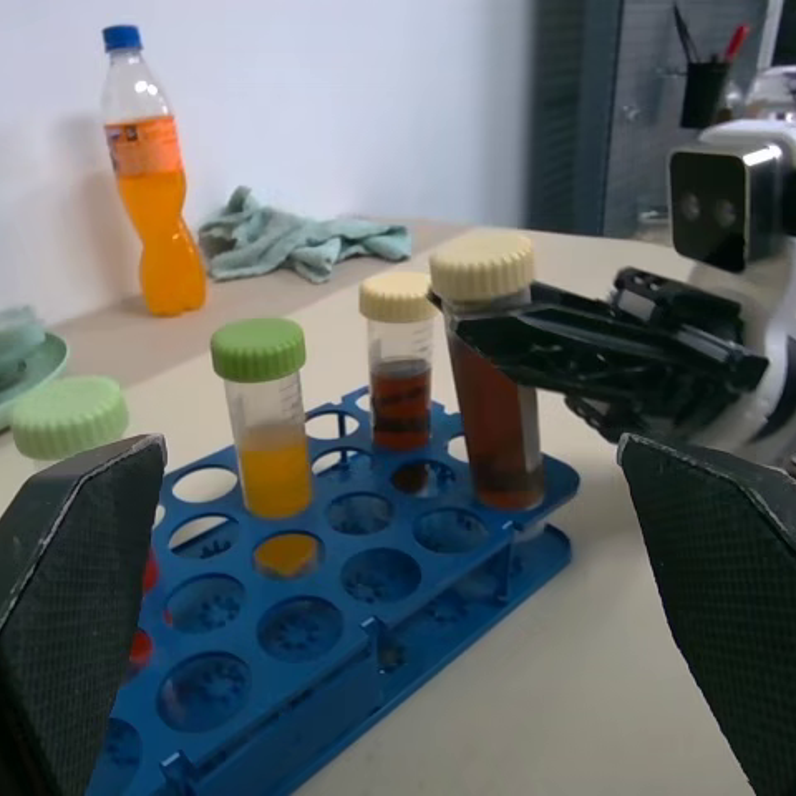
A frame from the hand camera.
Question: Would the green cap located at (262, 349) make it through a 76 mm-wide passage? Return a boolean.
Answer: True

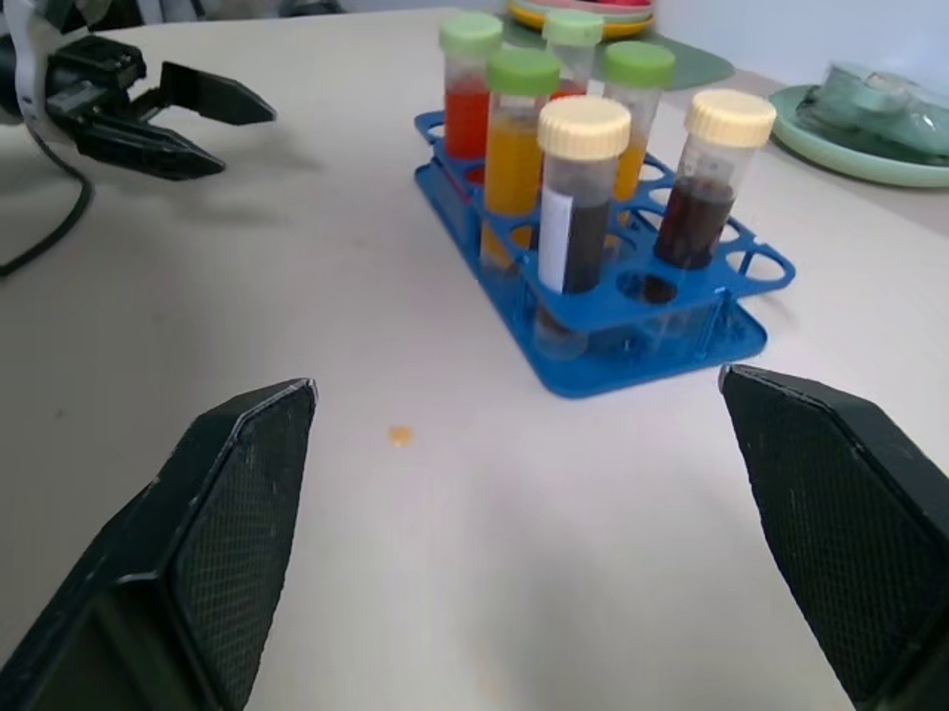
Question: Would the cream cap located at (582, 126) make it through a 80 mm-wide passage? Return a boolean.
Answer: True

